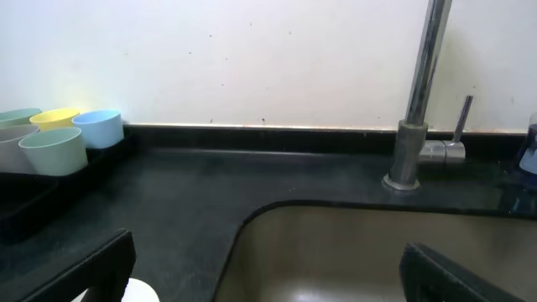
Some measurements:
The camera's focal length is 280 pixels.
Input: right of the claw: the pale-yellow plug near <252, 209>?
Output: no pale-yellow plug in view
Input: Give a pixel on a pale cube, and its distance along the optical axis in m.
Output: not in view
Input: Where in the image can you see a faucet?
Output: <424, 92>
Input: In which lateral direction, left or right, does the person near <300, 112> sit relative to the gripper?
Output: not visible
